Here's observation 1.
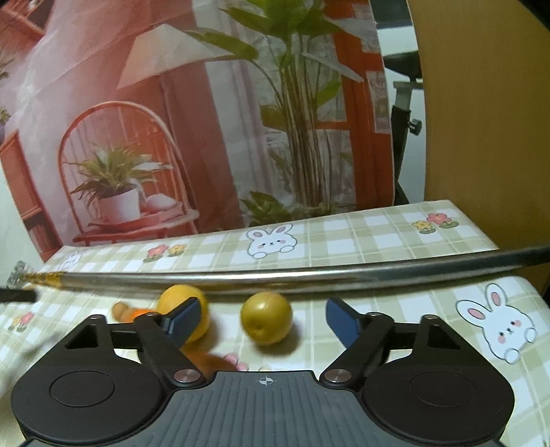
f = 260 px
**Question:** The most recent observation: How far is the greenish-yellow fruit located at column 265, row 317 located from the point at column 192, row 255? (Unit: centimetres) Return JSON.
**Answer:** {"estimate_cm": 22.8}

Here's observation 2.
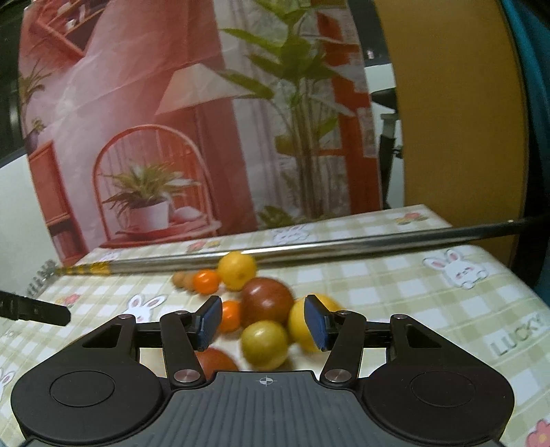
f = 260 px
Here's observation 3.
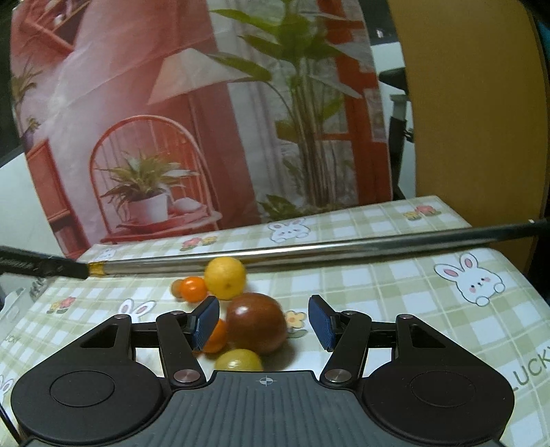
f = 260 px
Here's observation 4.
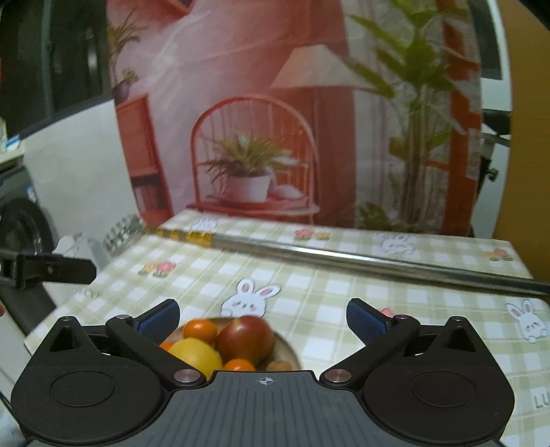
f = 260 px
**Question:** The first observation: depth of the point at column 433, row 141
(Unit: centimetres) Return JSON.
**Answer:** {"estimate_cm": 40.7}

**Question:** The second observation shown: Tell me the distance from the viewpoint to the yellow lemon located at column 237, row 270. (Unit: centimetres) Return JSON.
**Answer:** {"estimate_cm": 36.4}

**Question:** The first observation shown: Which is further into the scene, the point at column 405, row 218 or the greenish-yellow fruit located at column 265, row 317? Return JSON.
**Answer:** {"estimate": "point at column 405, row 218"}

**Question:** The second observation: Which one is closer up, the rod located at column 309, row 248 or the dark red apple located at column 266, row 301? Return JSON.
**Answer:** {"estimate": "dark red apple"}

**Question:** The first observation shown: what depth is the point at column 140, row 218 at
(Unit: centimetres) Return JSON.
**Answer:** {"estimate_cm": 69.5}

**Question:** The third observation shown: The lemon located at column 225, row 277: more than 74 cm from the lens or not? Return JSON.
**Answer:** {"estimate": false}

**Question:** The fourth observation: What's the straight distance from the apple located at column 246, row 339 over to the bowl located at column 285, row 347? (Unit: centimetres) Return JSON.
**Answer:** {"estimate_cm": 5.9}

